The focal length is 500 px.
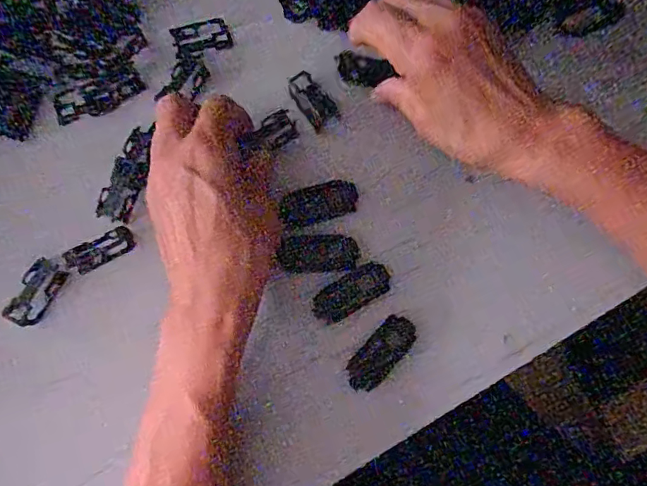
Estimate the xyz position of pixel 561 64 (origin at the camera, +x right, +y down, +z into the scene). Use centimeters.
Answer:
(17.6, -13.2, 37.1)

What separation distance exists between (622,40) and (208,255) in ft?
1.090

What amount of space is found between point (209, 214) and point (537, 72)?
0.273m

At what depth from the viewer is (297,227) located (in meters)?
0.314

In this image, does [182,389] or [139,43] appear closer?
[182,389]

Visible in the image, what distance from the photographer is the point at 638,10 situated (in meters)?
0.361

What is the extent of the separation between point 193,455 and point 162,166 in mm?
145

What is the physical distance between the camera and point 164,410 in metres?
0.251

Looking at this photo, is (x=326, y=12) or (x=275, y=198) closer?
(x=275, y=198)

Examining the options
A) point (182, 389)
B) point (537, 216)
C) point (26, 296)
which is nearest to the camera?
point (182, 389)

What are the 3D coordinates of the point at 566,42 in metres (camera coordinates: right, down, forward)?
(0.181, -0.149, 0.372)

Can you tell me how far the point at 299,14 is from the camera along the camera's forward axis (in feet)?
1.178

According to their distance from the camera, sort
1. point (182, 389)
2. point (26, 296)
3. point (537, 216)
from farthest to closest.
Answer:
point (537, 216) > point (26, 296) > point (182, 389)

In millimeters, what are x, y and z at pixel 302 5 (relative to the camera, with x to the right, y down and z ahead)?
(-15, -170, 359)

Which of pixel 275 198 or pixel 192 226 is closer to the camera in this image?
pixel 192 226

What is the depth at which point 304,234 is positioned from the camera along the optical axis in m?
0.315

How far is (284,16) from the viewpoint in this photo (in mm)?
359

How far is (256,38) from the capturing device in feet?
1.177

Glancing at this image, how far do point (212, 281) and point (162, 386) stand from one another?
0.196 ft

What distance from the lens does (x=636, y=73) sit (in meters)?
0.361

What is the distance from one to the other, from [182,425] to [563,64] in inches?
13.91

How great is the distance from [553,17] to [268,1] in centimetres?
21.0

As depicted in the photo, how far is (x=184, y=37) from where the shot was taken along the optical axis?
13.86 inches
